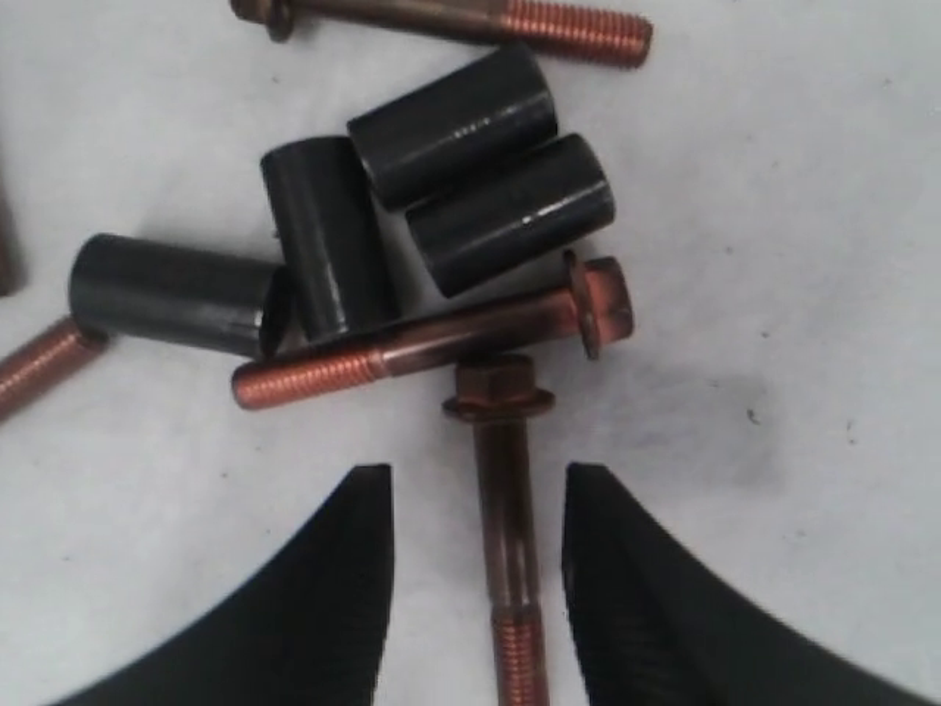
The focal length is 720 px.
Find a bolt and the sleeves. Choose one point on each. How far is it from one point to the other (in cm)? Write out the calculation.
Bolt: pixel (507, 546), depth ≈ 13.5 cm
Sleeves: pixel (507, 212), depth ≈ 12.7 cm
Offset across the image ≈ 6.1 cm
Depth offset = 13.5 − 12.7 = 0.8 cm
Total distance = √(offset across the image² + depth offset²) = √(6.1² + 0.8²) = 6.2 cm
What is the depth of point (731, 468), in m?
0.143
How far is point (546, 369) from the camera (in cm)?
14.2
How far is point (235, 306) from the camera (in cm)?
12.7
